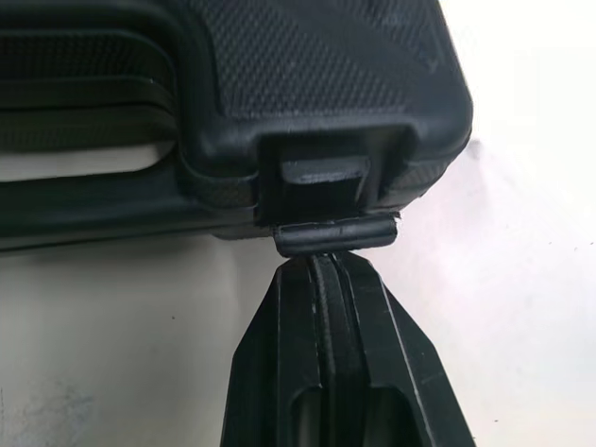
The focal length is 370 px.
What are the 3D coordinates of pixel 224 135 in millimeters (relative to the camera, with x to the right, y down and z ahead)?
(-12, -14, 61)

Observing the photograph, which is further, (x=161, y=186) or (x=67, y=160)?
(x=67, y=160)

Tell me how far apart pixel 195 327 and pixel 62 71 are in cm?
7.2

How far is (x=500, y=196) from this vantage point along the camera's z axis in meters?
0.133

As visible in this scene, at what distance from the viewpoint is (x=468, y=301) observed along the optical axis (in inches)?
4.76

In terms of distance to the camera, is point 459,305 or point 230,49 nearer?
point 230,49

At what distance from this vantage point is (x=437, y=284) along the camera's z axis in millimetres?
121

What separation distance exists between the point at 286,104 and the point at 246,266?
0.064 metres

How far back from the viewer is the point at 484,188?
13.3cm

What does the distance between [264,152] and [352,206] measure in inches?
0.96

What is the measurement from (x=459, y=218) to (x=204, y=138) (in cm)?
10.0

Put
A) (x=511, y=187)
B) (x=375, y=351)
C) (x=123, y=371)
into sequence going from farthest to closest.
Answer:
(x=511, y=187), (x=123, y=371), (x=375, y=351)

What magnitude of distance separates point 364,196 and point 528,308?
0.085m

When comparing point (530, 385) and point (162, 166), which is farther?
point (530, 385)

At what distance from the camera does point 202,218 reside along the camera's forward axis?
0.078 metres

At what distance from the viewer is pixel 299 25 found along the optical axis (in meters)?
0.066

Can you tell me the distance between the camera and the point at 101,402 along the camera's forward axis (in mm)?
103

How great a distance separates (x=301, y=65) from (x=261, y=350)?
5.0cm

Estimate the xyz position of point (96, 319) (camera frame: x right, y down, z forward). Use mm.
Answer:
(-58, 28, 107)

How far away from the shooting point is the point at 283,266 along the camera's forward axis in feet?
0.255

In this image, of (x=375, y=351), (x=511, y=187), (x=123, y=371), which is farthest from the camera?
(x=511, y=187)

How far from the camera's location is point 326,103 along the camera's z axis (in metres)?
0.064

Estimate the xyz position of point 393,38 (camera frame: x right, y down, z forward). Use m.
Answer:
(0.018, -0.035, 0.069)
